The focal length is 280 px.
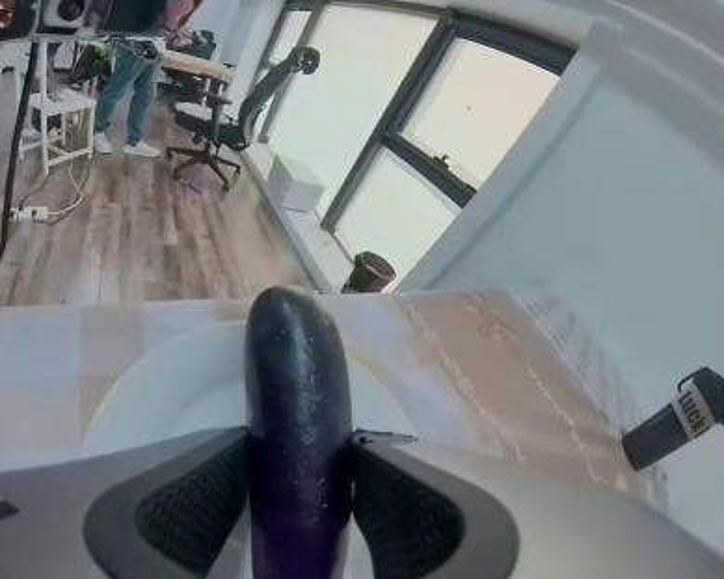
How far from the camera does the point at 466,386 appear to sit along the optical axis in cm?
24.0

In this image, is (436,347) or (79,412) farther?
(436,347)

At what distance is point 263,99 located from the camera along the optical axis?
1720 mm

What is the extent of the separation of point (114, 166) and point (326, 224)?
171.5 centimetres

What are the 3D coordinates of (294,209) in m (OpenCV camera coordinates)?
(-0.530, -0.659, 2.192)

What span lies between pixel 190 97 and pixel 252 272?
2.59 m

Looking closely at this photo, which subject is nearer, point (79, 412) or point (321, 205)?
point (79, 412)

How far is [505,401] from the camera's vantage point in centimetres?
26.0

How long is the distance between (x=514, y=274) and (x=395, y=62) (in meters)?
1.69

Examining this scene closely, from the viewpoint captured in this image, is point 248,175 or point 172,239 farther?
point 248,175

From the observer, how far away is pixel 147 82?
1450mm

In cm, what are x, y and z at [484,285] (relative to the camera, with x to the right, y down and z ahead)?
(51.2, -1.5, 116.3)

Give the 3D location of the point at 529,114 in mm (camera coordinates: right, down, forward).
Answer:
(866, -848, 1219)

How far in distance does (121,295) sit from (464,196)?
5.781ft

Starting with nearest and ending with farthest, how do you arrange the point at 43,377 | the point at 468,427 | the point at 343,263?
the point at 43,377, the point at 468,427, the point at 343,263

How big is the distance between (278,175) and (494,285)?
6.019ft

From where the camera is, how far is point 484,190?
3.641ft

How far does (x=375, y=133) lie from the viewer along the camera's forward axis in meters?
1.82

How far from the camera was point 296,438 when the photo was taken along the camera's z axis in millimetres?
89

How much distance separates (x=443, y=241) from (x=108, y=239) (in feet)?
5.51

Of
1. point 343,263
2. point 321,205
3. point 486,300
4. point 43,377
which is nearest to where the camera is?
point 43,377

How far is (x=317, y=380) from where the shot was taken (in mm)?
95

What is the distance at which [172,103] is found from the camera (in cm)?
258.2
